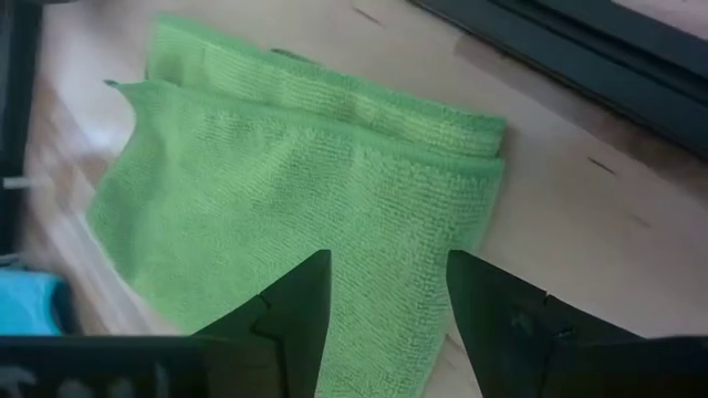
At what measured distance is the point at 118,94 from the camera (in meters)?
0.26

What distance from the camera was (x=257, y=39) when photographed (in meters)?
0.18

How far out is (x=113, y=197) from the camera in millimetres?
211

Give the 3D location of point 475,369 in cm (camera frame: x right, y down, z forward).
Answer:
(2.9, 4.1, 8.7)

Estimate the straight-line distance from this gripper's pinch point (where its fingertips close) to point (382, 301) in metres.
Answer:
0.03

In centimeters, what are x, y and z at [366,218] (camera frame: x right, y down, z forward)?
(0.4, 0.7, 13.3)

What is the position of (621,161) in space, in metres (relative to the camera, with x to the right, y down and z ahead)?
(0.078, -0.011, 0.103)

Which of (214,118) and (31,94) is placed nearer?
(214,118)

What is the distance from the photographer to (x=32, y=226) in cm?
37.9

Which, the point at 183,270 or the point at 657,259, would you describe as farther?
the point at 183,270

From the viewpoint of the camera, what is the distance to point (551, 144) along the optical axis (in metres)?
0.11

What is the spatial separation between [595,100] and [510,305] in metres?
0.07

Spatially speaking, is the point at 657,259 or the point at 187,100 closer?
the point at 657,259

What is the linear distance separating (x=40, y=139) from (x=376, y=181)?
1.258 feet

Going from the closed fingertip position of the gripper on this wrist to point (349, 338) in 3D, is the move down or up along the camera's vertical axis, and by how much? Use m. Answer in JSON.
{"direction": "down", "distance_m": 0.037}

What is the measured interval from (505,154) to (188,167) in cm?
15.7

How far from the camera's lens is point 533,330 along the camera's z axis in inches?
2.49

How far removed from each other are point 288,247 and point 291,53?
89 millimetres

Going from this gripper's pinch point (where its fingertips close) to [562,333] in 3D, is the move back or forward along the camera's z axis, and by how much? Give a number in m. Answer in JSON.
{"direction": "back", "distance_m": 0.051}

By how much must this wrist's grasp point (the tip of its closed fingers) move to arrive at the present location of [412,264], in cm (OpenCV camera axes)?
(0.9, 0.4, 1.7)

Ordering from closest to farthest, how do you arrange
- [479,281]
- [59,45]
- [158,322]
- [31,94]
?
1. [479,281]
2. [158,322]
3. [59,45]
4. [31,94]

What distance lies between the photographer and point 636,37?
0.290ft

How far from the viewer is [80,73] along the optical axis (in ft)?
0.93

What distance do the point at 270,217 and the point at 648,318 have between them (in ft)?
0.46

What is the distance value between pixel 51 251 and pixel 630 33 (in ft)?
1.55

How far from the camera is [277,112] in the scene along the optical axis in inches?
5.98

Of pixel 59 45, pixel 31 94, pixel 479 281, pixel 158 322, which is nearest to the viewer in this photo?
pixel 479 281
